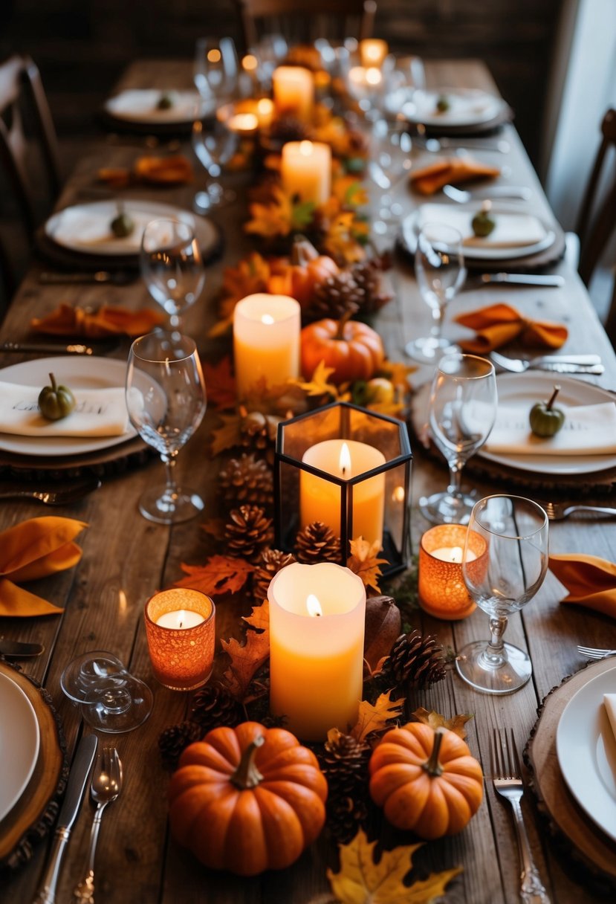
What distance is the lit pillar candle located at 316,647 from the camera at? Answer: About 1.24m.
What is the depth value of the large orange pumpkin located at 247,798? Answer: Roughly 1.16m from the viewpoint.
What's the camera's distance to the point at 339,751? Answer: The depth is 1.25m.
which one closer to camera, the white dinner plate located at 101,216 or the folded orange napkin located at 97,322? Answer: The folded orange napkin, I think.
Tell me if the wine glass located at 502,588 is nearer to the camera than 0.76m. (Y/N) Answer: N
